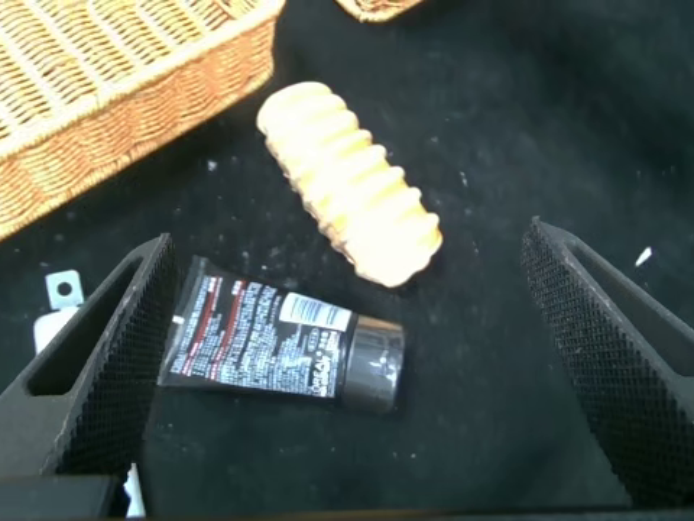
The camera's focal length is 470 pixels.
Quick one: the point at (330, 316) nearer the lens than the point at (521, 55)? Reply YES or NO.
YES
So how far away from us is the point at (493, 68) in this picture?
around 391 mm
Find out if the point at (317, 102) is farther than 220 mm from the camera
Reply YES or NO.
YES
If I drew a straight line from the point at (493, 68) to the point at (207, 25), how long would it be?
around 230 mm
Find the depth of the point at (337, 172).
around 281 mm
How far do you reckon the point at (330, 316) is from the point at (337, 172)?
around 89 mm
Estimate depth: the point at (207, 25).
around 328 mm
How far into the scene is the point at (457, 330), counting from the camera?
around 303 mm
